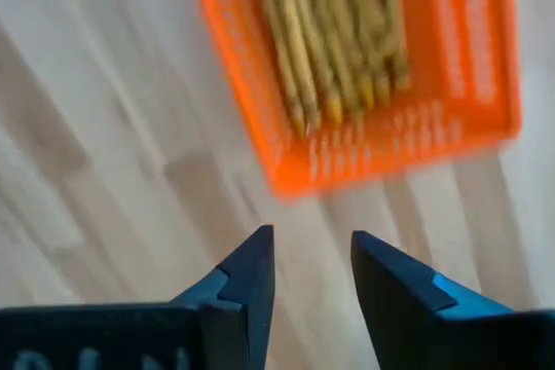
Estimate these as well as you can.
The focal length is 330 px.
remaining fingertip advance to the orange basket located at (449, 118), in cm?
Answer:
approx. 7.0 centimetres
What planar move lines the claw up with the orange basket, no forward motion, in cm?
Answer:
right: 6.9 centimetres, then up: 2.9 centimetres
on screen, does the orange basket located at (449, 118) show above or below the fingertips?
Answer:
above
